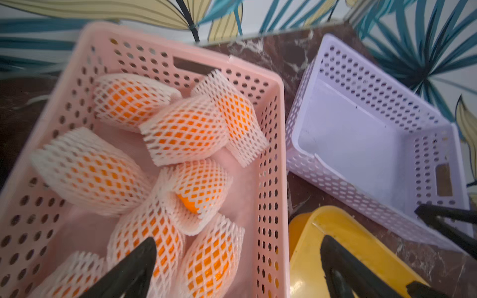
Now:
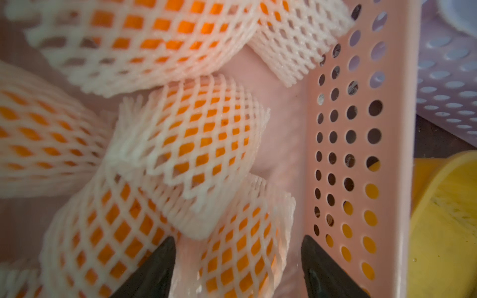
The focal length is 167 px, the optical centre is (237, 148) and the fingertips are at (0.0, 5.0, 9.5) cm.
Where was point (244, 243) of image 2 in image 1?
[217, 243]
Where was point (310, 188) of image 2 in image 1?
[256, 227]
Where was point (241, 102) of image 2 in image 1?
[218, 172]
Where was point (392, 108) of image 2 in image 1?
[279, 181]
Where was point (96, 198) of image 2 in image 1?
[146, 213]
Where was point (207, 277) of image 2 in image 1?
[196, 261]
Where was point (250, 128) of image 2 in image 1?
[222, 184]
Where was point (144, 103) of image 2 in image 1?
[174, 169]
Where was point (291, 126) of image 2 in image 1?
[246, 188]
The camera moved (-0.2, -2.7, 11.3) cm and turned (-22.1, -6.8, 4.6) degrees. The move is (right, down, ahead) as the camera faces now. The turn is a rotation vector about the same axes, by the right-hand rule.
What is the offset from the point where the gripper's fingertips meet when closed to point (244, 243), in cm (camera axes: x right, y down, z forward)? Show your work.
Match in image 1: (217, 243)
Lens distortion: small
Without the rotation = (217, 243) rotated by (22.1, 6.8, -4.6) degrees = (243, 170)
Disparity in y = 170 - 243 = -73 px
Pixels from centre = 170 - 148 = 22 px
Depth = (focal length * move down - pixels from centre * move ahead) / disparity = (167 * (-2.7) - 22 * 11.3) / (-73) = (-450.9 - 248.6) / (-73) = -699.5 / (-73) = 9.6 cm
Right of the camera: about 0.4 cm
Down from the camera: about 5.1 cm
From the fingertips = (right, down, depth) - fingertips = (0.4, 5.1, 9.6) - (0.0, 5.0, 9.5) = (0.4, 0.1, 0.1) cm
Is that point where the fingertips would close? yes
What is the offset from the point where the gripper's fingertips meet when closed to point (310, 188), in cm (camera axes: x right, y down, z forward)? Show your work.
Match in image 1: (256, 227)
Lens distortion: small
Without the rotation = (256, 227) rotated by (22.1, 6.8, -4.6) degrees = (277, 156)
Disparity in x = 277 - 310 = -33 px
Pixels from centre = 277 - 237 = 40 px
Depth = (focal length * move right - pixels from centre * move ahead) / disparity = (167 * (-0.2) - 40 * 11.3) / (-33) = (-33.4 - 452) / (-33) = -485.4 / (-33) = 14.7 cm
Right of the camera: about 6.4 cm
Down from the camera: about 3.3 cm
From the fingertips = (right, down, depth) - fingertips = (6.4, 3.3, 14.7) - (0.0, 5.0, 9.5) = (6.4, -1.7, 5.2) cm
Is that point where the fingertips would close? no
